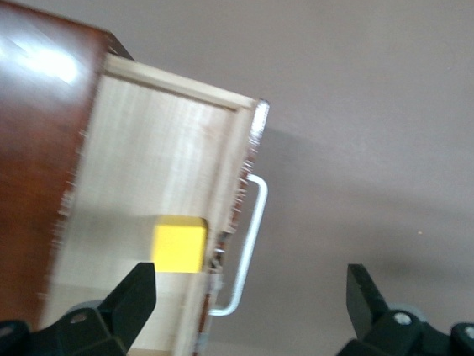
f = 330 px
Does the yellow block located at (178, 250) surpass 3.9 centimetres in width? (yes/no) yes
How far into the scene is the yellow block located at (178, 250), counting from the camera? approx. 34 centimetres
